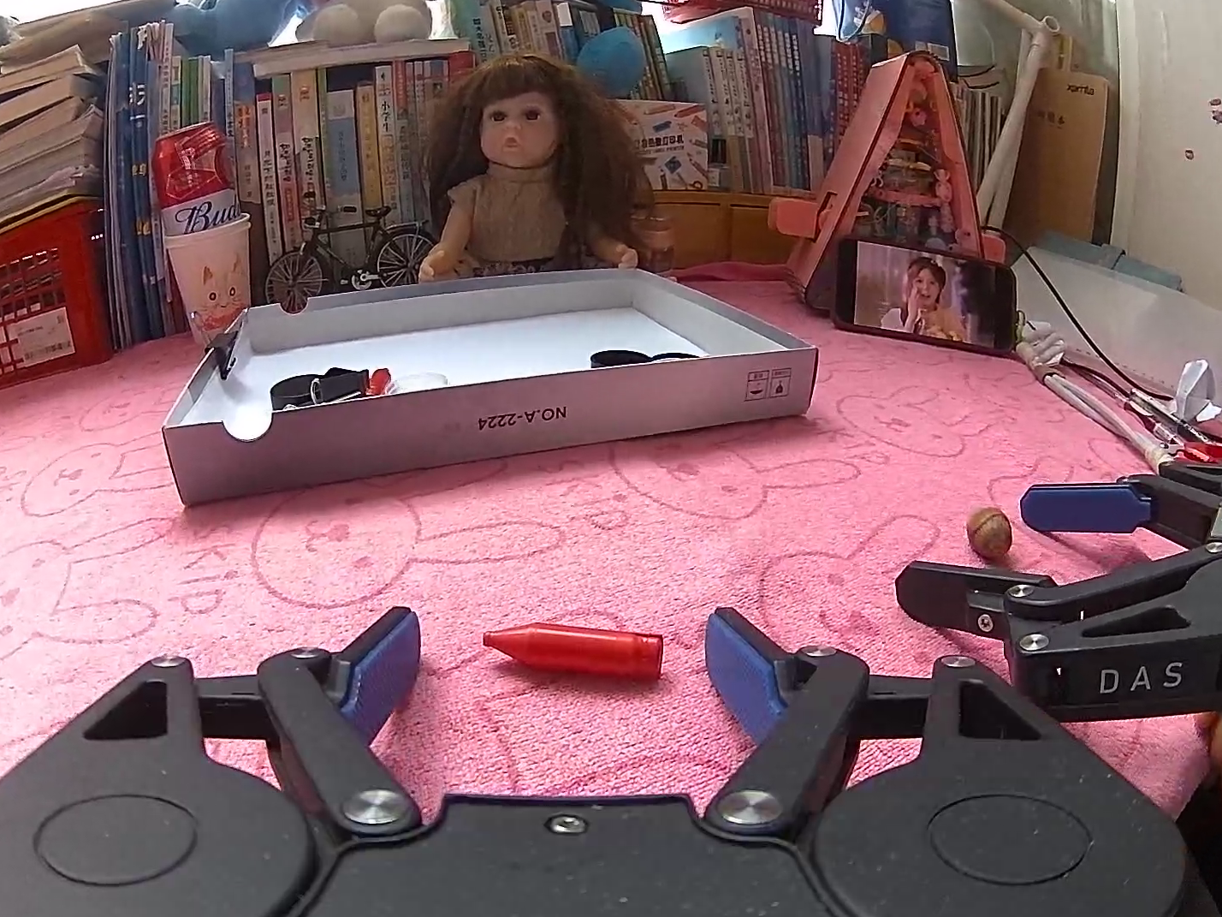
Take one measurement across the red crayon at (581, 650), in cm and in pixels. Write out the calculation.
Physical span ~ 4.6 cm
Endpoints: (483, 641), (662, 659)
Apparent span = sqrt((662 - 483)**2 + (659 - 641)**2) = 180 px
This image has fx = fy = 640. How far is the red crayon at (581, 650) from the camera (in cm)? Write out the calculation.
Depth = focal length * physical span / apparent span = 640 * 4.6 / 180 = 16.4 cm
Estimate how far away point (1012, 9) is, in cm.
53.9
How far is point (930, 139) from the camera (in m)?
0.426
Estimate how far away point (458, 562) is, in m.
0.202
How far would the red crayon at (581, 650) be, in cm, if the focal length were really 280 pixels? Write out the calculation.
Depth = focal length * physical span / apparent span = 280 * 4.6 / 180 = 7.2 cm
